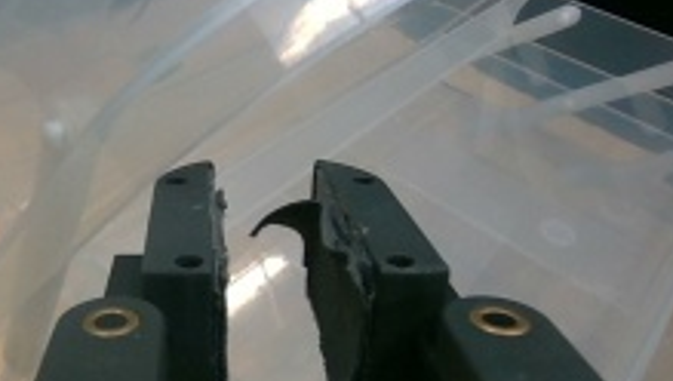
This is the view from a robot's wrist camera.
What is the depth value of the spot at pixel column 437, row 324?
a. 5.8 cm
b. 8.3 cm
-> b. 8.3 cm
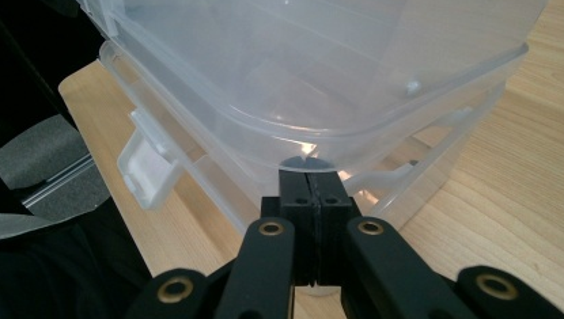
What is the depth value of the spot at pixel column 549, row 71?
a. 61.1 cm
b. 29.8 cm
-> b. 29.8 cm
